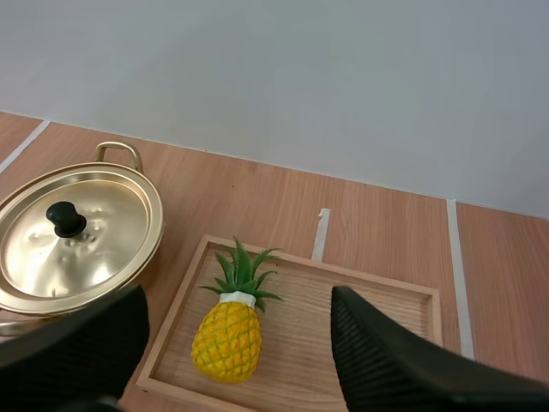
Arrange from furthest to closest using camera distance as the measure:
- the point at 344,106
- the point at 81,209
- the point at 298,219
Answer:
the point at 298,219 → the point at 344,106 → the point at 81,209

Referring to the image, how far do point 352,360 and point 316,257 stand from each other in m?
0.30

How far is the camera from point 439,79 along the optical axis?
328mm

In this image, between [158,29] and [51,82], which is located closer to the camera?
[158,29]

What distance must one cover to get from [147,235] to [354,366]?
26.6 cm

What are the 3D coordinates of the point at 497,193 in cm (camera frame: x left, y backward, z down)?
(-28.0, -42.1, -1.9)

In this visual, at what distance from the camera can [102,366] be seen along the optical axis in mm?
87

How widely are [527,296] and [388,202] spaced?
0.18 metres

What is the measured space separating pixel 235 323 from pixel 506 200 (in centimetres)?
37.7

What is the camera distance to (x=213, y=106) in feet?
1.38

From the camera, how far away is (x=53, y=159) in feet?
1.54

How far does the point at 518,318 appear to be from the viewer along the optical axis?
35.3 cm

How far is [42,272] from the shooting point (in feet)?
0.95

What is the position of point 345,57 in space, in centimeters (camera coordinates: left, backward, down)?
(-6.8, -33.3, -15.1)

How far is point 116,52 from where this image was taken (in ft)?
1.29

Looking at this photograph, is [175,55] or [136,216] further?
[175,55]

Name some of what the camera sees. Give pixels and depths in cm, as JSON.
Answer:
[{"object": "pineapple", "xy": [229, 334], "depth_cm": 27.0}]

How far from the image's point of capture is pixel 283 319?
337mm
